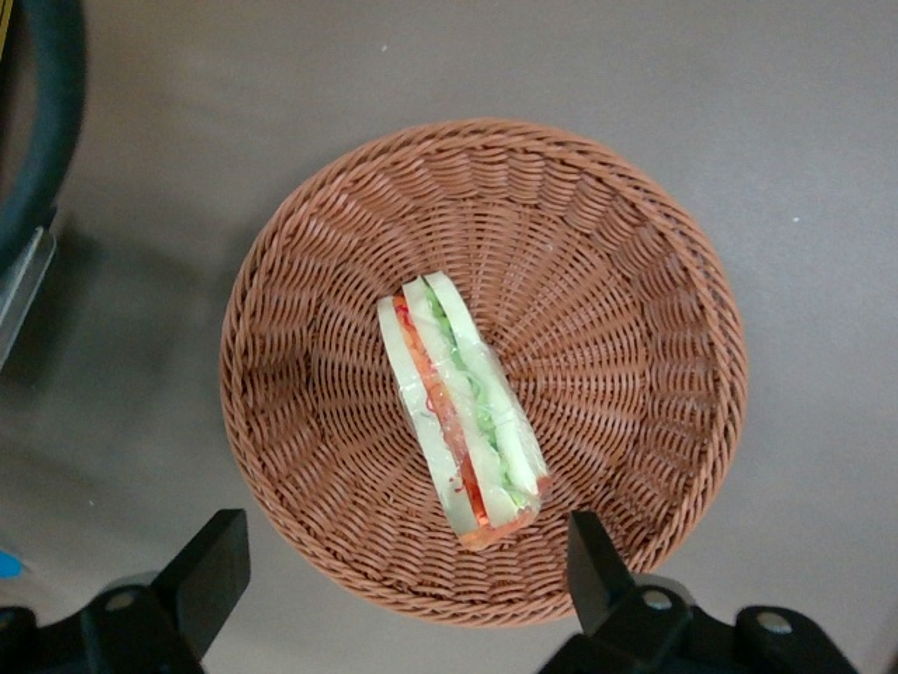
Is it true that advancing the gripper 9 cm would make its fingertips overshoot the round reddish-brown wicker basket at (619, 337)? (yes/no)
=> No.
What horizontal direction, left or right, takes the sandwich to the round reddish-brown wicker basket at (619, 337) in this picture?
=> Right.
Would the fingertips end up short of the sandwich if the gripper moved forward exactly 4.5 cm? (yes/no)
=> Yes.
